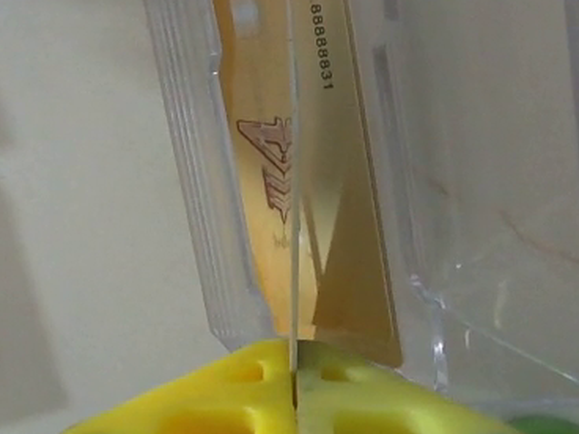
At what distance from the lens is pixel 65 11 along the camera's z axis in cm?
15.7

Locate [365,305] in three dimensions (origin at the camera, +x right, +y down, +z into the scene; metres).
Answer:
(0.016, 0.018, 0.130)

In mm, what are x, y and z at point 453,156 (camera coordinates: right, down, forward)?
(46, -17, 172)

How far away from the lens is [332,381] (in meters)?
0.081

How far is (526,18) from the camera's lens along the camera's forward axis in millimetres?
163

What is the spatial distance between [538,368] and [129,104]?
142mm

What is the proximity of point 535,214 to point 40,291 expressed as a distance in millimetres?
142

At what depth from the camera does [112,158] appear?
168 mm

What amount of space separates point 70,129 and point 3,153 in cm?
1.9

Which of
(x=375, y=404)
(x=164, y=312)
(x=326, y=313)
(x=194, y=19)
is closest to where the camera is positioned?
(x=375, y=404)

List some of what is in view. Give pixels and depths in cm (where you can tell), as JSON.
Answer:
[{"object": "credit card", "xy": [291, 169], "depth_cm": 13.3}, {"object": "clear box", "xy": [494, 121]}, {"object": "gold card", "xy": [337, 200], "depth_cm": 12.8}]

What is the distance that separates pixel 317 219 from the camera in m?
0.130

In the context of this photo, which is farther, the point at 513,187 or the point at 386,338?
the point at 513,187

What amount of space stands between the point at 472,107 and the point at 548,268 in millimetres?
53

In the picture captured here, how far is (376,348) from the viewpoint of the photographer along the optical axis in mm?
130

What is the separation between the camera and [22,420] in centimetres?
18.5

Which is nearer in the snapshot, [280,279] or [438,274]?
[280,279]

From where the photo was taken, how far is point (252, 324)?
0.595 feet
